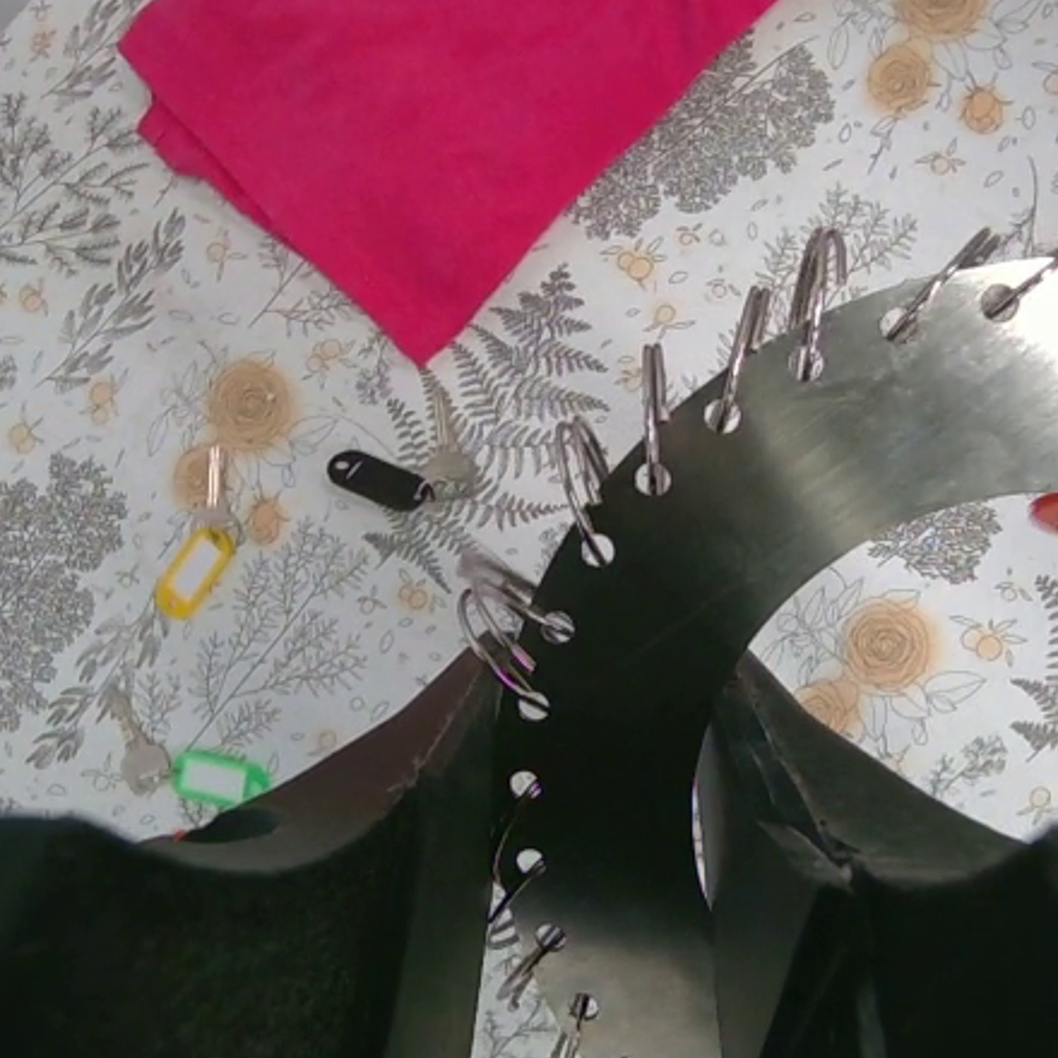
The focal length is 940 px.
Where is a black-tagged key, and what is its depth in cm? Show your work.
Pixel: (373, 479)
Opposite edges: (329, 461), (429, 502)
Size in pixels = sqrt((429 - 329)^2 + (502 - 461)^2) = 108 px
Physical size: about 5.1 cm
Depth = focal length * physical size / size in pixels = 940 * 5.1 / 108 = 44.4 cm
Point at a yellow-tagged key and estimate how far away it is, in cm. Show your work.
Pixel: (203, 556)
Opposite edges: (166, 614), (221, 532)
Size in pixels = sqrt((221 - 166)^2 + (614 - 532)^2) = 99 px
Physical size: about 4.8 cm
Depth = focal length * physical size / size in pixels = 940 * 4.8 / 99 = 45.6 cm
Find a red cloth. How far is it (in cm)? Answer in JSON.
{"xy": [402, 107], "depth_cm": 41.9}
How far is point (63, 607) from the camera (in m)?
0.451
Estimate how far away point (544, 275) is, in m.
0.428
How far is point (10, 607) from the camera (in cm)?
45.4
